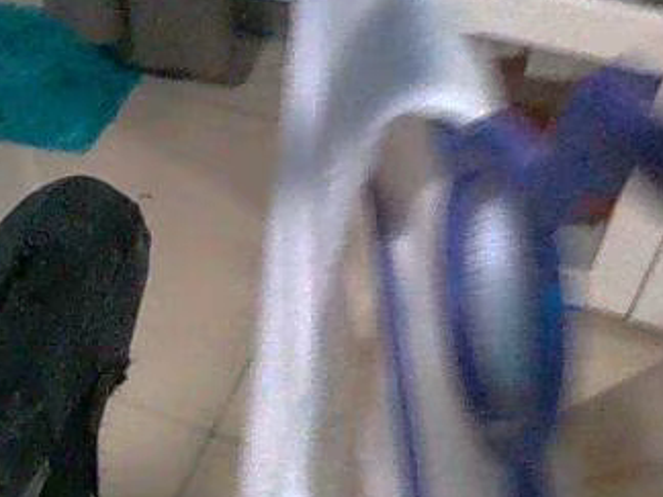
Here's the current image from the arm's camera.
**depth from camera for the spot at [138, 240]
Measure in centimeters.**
10.2 centimeters

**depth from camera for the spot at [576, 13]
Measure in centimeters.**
73.8 centimeters

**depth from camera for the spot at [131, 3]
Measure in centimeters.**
117.4 centimeters

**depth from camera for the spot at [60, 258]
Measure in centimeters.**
8.3 centimeters

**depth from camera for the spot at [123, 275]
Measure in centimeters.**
9.4 centimeters

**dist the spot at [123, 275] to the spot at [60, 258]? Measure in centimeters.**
1.2 centimeters

